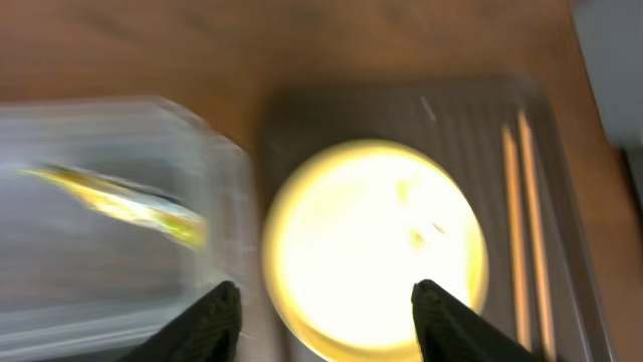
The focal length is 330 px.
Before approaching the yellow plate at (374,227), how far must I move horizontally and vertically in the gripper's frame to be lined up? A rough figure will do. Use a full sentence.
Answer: To center the yellow plate at (374,227) on the tool axis, the gripper moves 2 in right and 4 in down.
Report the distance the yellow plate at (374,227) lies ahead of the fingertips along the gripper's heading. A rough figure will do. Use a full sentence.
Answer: The remaining forward travel before the fingers are even with the yellow plate at (374,227) is 7 in.
